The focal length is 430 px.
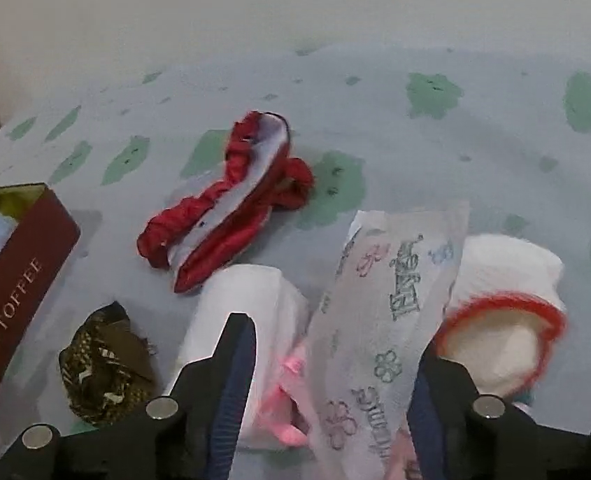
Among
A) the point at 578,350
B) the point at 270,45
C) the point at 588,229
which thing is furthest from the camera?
the point at 270,45

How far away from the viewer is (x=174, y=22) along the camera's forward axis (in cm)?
44.2

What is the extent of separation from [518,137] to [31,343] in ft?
1.195

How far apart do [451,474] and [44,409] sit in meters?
0.241

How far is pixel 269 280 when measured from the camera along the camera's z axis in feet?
0.630

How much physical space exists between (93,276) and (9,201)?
0.453ft

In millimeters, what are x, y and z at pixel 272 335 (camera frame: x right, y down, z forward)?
(-10, 40, 176)

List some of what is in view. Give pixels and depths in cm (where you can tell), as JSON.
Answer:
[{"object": "translucent flower-printed wipes packet", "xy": [387, 321]}, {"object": "rolled white towel", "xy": [273, 344], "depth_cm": 17.4}]

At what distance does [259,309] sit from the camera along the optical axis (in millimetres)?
184

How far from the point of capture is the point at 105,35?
19.46 inches

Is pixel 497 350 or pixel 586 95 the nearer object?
pixel 497 350

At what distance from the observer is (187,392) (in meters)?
0.087

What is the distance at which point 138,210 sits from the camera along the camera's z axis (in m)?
0.321

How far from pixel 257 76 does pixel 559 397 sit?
1.246 ft

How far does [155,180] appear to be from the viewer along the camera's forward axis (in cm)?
34.2

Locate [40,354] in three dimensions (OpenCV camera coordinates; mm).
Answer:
(-171, 78, 246)

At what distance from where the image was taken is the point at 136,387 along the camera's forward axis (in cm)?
19.1

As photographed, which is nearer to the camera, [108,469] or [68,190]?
[108,469]
